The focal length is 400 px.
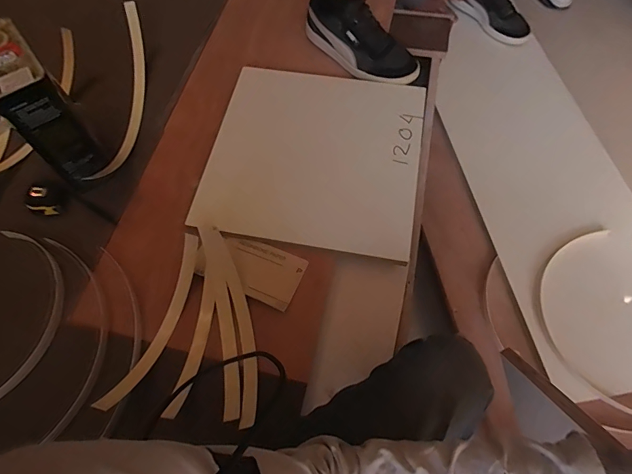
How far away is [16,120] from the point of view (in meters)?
0.59

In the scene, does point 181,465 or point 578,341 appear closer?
point 181,465

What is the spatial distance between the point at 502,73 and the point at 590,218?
41.8 cm

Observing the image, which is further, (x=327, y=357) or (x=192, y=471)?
(x=327, y=357)

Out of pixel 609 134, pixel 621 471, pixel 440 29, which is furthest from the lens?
pixel 609 134

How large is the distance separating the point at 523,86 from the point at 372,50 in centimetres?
43.0

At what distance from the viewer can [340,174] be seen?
2.346 feet

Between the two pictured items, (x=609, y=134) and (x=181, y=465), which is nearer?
(x=181, y=465)

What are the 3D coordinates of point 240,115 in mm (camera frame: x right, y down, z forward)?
(-148, -237, 788)

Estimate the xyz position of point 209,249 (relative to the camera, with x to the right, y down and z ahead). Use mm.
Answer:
(-177, 21, 669)

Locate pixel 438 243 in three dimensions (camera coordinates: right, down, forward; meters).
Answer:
(0.283, 0.014, 0.943)

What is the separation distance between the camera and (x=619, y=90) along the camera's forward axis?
4.422ft

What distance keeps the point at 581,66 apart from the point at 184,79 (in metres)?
1.32

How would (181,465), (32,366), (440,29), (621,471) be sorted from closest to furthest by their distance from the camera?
(181,465) → (621,471) → (32,366) → (440,29)

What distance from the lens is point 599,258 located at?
35.26 inches

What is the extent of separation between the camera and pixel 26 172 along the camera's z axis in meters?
0.78

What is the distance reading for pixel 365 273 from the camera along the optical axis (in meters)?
0.71

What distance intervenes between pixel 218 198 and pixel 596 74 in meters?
1.40

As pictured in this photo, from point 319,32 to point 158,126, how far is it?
0.40 meters

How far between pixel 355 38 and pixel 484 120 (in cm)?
38.9

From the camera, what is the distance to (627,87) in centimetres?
134.5

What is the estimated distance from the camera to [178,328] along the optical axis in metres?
0.65

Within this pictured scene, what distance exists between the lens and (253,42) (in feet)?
3.03
